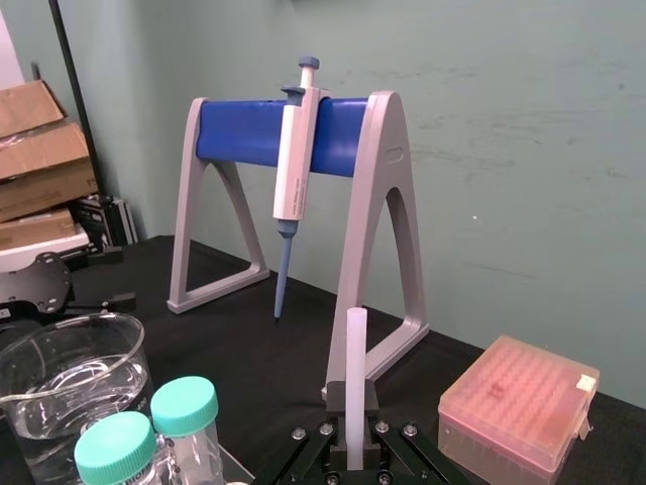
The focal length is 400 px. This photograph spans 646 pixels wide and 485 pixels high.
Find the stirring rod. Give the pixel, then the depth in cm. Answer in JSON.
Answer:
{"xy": [353, 349], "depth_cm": 14.7}

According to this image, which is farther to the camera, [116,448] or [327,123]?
[327,123]

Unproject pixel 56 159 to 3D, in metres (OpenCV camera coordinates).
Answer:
(-1.028, -0.341, 1.495)

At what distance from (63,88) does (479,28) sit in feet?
6.109

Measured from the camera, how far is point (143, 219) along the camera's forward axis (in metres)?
1.580

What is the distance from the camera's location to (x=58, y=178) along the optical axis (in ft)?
5.081

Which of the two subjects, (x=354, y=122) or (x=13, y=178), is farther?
(x=13, y=178)

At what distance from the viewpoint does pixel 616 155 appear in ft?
1.738

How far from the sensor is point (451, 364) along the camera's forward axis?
418 millimetres

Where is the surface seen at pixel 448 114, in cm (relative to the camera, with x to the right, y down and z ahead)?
(20.3, -22.4, 66.0)

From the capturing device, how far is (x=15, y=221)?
147.7 cm

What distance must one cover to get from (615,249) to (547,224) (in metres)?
0.094

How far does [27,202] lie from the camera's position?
1512mm

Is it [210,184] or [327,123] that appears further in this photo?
[210,184]

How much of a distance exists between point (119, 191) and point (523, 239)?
1.569m

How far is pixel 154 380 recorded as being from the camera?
0.413 metres

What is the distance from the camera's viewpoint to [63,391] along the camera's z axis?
231 millimetres

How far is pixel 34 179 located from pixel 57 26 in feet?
2.584
